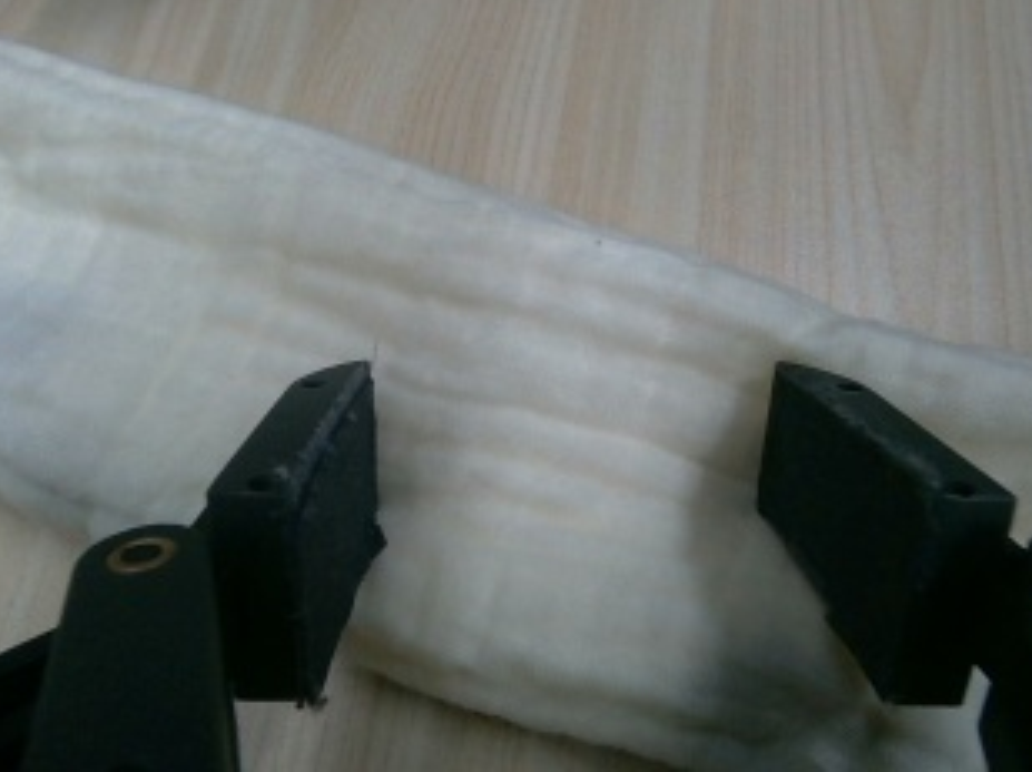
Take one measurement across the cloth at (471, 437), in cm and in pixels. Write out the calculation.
Actual size ~ 6.9 cm
Endpoints: (403, 682), (534, 212)
Size in the image = sqrt((534 - 403)**2 + (682 - 212)**2) = 488 px
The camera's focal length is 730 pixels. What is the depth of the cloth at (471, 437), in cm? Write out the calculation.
Distance from the camera = focal length * actual size / size in the image = 730 * 6.9 / 488 = 10.3 cm
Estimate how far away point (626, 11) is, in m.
0.152
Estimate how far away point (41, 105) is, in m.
0.111
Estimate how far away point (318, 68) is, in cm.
14.4
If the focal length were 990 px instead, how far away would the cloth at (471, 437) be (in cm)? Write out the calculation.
Distance from the camera = focal length * actual size / size in the image = 990 * 6.9 / 488 = 14.0 cm
